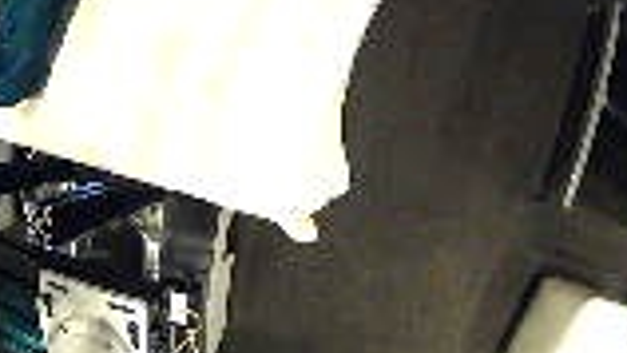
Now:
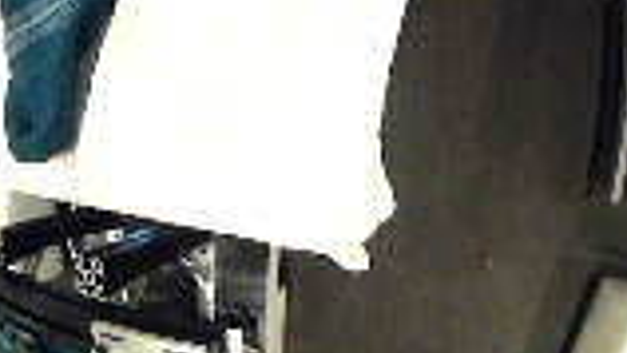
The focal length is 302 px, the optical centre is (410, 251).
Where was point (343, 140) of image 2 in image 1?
[302, 112]
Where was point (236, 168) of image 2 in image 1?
[195, 127]
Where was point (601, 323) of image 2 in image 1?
[539, 320]
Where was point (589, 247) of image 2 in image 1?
[534, 247]
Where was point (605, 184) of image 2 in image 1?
[558, 189]
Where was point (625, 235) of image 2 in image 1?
[571, 240]
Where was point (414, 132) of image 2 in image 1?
[377, 115]
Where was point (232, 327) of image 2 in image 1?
[176, 291]
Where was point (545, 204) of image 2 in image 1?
[498, 200]
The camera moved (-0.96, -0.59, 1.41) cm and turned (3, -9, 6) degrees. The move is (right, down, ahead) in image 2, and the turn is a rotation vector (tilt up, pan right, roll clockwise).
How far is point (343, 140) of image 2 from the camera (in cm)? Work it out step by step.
Same point in image 1: (302, 112)
Lens distortion: too large to triangulate
Depth ≈ 26.0 cm
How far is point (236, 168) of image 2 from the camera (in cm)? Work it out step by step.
Same point in image 1: (195, 127)
Lens distortion: too large to triangulate
Depth ≈ 24.8 cm
